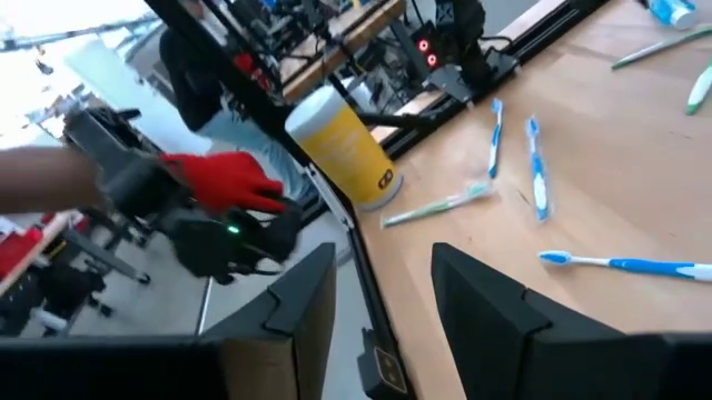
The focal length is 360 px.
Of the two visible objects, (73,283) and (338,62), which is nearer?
(338,62)

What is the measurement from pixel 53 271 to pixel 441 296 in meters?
4.39

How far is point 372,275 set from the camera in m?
0.56

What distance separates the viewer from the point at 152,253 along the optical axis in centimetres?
454.1

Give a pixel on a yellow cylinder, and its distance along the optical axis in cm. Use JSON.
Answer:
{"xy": [340, 147], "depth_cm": 59.2}

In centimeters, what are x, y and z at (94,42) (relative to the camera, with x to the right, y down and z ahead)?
(-360.8, -214.0, 493.5)

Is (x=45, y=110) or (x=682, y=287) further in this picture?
(x=45, y=110)

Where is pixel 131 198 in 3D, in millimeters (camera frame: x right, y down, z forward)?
(-208, 1, 334)

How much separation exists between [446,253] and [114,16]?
6.11 m

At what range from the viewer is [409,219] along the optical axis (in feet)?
1.93

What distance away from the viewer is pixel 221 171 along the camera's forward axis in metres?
0.42

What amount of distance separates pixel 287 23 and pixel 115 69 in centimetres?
347.6

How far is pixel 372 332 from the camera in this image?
44.3 centimetres

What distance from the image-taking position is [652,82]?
0.47 meters

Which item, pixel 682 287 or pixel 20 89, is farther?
pixel 20 89

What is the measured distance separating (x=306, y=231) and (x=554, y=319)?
2.390 feet

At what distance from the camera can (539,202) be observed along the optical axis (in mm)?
448

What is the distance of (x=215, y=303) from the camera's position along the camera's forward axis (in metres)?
2.70
